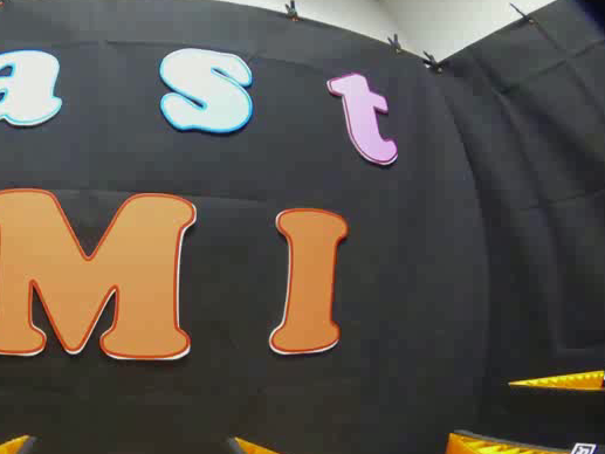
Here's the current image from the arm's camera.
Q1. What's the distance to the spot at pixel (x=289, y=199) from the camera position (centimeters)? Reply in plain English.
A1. Approximately 79.5 centimetres.

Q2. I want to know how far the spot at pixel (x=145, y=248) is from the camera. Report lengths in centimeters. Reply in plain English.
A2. 63.2 centimetres or so.

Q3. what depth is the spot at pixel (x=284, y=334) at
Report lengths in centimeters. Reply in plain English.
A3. 73.4 centimetres from the camera.

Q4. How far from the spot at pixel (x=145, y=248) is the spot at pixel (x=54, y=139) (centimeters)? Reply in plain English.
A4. Approximately 30.6 centimetres.

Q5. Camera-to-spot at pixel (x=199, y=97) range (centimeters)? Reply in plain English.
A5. It's about 74.8 centimetres away.

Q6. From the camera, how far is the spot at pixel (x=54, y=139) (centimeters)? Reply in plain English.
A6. I'd estimate 58.7 centimetres.

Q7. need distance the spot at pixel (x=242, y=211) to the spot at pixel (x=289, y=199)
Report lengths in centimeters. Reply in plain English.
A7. My estimate is 11.1 centimetres.

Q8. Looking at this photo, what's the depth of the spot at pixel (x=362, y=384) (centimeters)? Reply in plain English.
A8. About 79.2 centimetres.

